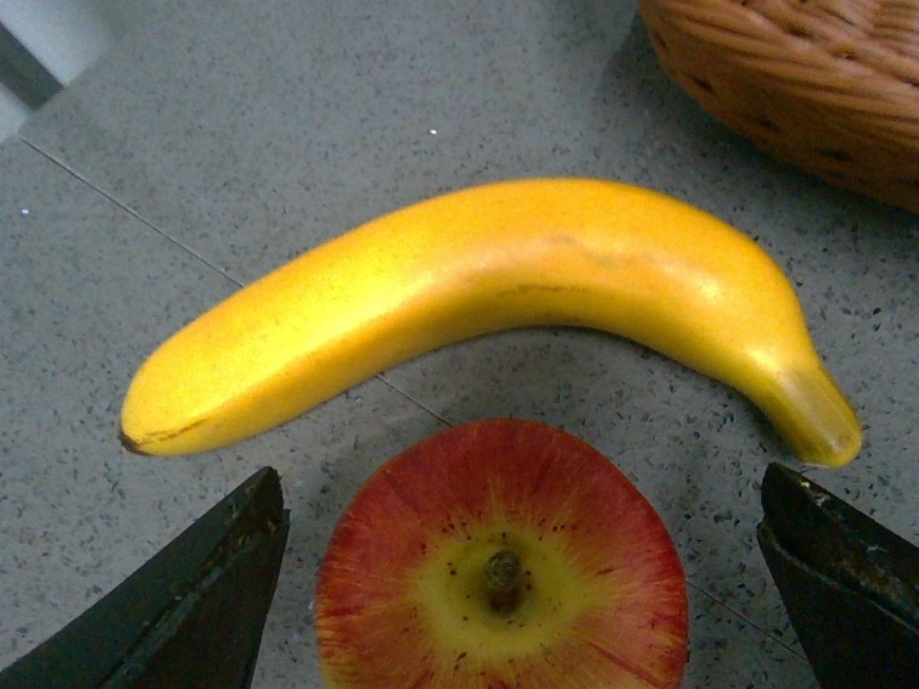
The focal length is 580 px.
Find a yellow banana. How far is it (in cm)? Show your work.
Pixel: (621, 259)
Edges: (206, 314), (804, 324)
Span in pixels = sqrt((804 - 206)**2 + (324 - 314)**2) = 598 px
True span ~ 15.5 cm
Depth = focal length * true span / span in pixels = 580 * 15.5 / 598 = 15.0 cm
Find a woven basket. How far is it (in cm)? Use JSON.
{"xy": [814, 78], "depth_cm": 13.4}
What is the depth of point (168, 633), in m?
0.064
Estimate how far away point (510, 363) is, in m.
0.175
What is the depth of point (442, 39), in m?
0.245
